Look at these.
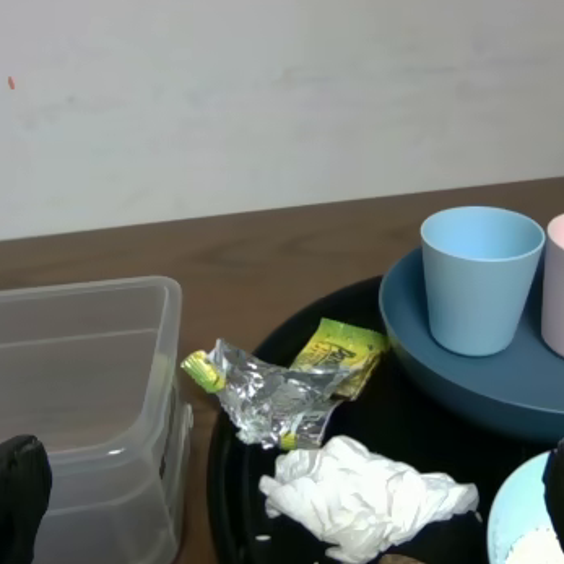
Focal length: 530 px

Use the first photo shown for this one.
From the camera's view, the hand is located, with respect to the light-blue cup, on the left.
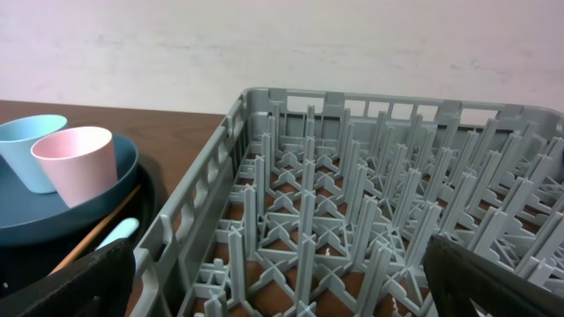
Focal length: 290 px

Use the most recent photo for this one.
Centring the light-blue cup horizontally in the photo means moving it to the right.
